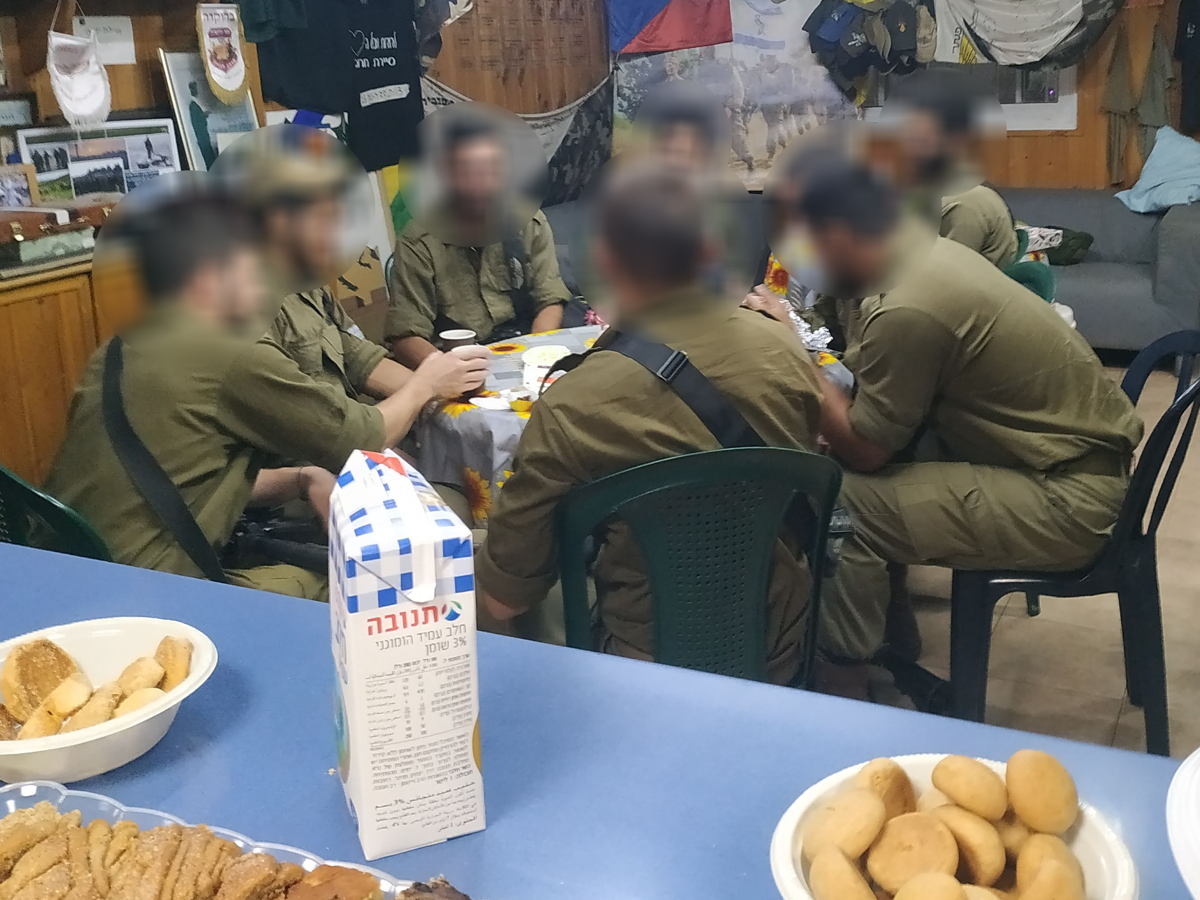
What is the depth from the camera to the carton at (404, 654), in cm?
78.7
